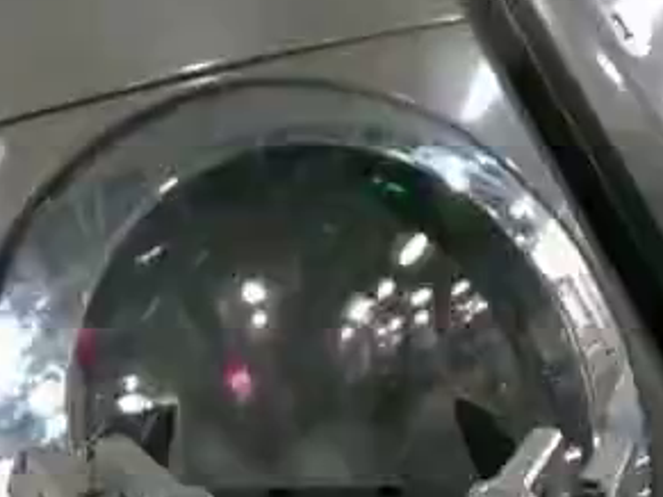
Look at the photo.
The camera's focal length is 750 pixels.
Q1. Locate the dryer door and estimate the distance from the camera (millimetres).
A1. (288, 320), 656 millimeters

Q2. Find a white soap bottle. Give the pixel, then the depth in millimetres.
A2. not in this picture

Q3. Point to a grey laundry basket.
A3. no grey laundry basket in view

